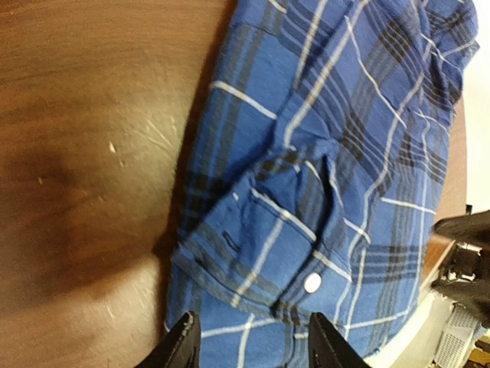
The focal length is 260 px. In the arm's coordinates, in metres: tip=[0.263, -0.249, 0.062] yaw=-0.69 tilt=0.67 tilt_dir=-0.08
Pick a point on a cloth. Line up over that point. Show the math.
Cloth: at (317, 172)
Where the gripper would land: (217, 294)
Gap right in the picture ~ 0.066 m
Gap up in the picture ~ 0.061 m
Picture right, in the arm's axes = (cos(yaw), sin(yaw)) = (cos(-0.69), sin(-0.69)) = (0.771, -0.637)
Picture up, in the arm's axes = (-sin(yaw), cos(yaw)) = (0.637, 0.771)
Move = gap right * picture right + gap up * picture up = 0.066 * (0.771, -0.637) + 0.061 * (0.637, 0.771) = (0.090, 0.005) m
Goal = tip + move = (0.263, -0.249) + (0.090, 0.005) = (0.353, -0.244) m
Length of the move = sqrt(0.090**2 + 0.005**2) = 0.090 m
Lined up already (within 0.02 m)? 0.090 >= 0.02, so no
